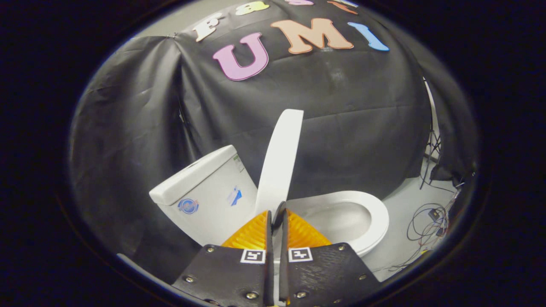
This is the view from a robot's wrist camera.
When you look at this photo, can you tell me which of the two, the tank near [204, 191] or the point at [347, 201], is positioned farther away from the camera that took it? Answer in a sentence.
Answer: Of the tank near [204, 191] and the point at [347, 201], the camera is farther from the point at [347, 201].
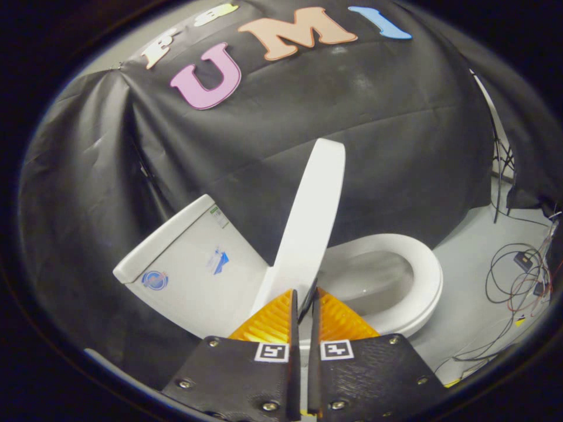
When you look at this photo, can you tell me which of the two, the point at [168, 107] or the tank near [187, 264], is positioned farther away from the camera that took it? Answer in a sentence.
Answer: Of the point at [168, 107] and the tank near [187, 264], the camera is farther from the point at [168, 107].
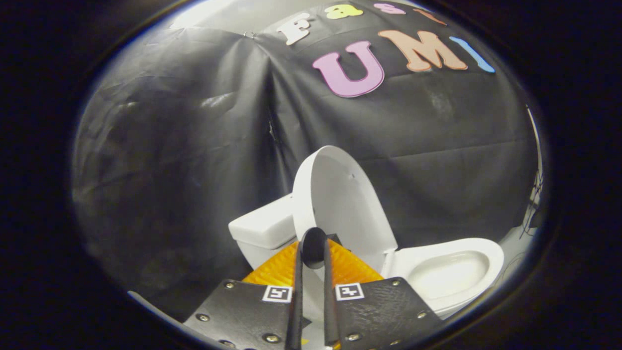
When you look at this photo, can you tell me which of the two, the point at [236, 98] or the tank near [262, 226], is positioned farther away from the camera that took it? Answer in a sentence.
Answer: Of the point at [236, 98] and the tank near [262, 226], the camera is farther from the point at [236, 98].
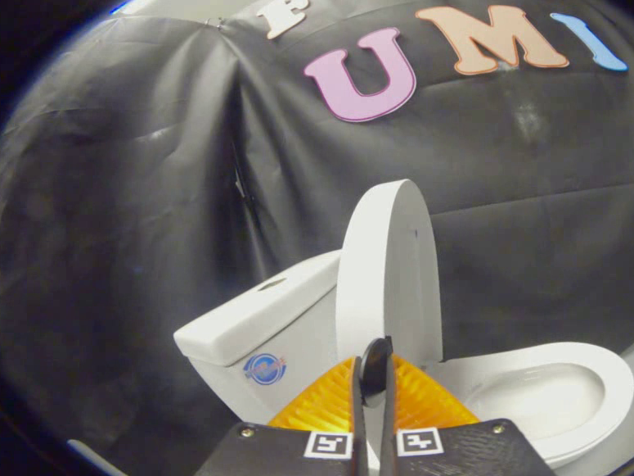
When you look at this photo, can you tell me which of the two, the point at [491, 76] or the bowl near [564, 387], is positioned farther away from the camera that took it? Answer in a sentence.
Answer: Of the point at [491, 76] and the bowl near [564, 387], the camera is farther from the point at [491, 76].
